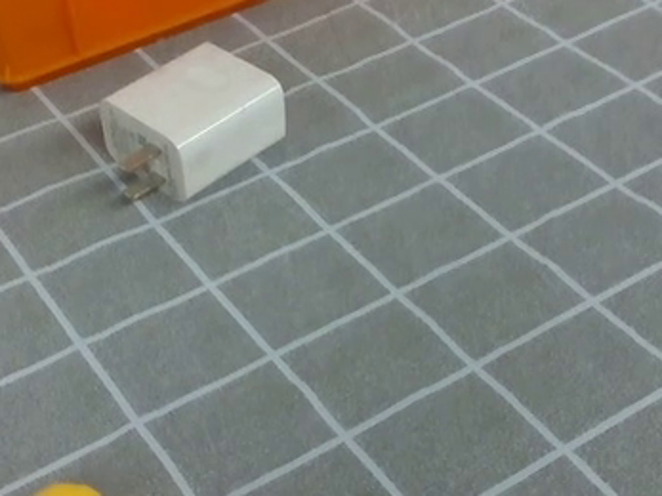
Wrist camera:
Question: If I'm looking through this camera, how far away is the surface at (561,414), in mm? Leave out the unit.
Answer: 345

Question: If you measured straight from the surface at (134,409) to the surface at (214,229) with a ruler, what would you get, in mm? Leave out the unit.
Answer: 88

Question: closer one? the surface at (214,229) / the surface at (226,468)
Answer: surface at (226,468)

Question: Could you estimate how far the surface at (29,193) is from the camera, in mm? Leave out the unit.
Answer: 430

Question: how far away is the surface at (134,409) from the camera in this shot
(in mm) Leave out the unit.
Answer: 347

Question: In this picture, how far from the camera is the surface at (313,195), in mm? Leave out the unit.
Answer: 425

